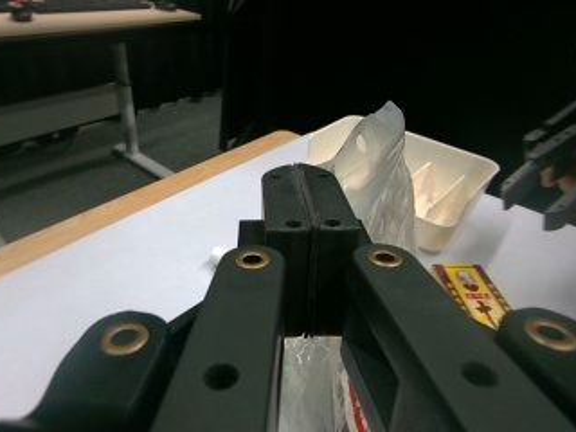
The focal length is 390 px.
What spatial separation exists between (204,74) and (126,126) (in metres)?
1.097

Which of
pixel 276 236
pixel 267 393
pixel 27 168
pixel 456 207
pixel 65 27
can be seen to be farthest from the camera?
pixel 27 168

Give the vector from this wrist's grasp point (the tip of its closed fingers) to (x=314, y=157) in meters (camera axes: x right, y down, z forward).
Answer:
(0.038, -0.081, 0.469)

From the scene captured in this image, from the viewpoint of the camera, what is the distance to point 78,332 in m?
0.357

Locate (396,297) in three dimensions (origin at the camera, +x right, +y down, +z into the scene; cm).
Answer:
(1.8, 1.4, 6.6)

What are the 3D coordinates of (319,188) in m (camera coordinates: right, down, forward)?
(0.008, -0.008, 0.107)

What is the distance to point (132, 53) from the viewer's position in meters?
2.306

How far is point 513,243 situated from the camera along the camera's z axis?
1.805 feet

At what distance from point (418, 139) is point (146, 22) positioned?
43.97 inches

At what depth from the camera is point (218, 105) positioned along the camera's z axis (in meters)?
2.815

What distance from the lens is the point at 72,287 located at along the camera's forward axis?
40.1 centimetres

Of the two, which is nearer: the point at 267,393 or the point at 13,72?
the point at 267,393

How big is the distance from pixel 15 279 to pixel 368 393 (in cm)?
44.6

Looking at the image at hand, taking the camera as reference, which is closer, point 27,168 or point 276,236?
point 276,236

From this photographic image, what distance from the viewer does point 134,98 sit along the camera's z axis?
8.029 feet

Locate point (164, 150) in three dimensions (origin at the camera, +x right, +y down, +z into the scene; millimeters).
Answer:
(-685, -364, 2136)

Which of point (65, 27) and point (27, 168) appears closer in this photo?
point (65, 27)

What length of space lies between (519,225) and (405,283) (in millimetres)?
612

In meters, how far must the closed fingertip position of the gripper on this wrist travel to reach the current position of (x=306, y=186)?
0.007

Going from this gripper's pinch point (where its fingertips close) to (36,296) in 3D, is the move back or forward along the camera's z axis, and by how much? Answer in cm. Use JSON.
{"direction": "forward", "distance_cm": 27.7}

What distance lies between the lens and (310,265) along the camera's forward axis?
90 millimetres

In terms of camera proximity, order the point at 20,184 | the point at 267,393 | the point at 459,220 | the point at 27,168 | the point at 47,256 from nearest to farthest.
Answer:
the point at 267,393, the point at 47,256, the point at 459,220, the point at 20,184, the point at 27,168

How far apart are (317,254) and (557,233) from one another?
0.629 meters

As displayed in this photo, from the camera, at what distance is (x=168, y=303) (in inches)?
15.63

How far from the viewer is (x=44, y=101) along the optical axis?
159.1 centimetres

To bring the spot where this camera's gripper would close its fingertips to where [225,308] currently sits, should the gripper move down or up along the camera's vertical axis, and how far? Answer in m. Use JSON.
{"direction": "down", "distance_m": 0.020}

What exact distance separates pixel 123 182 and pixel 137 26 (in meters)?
0.782
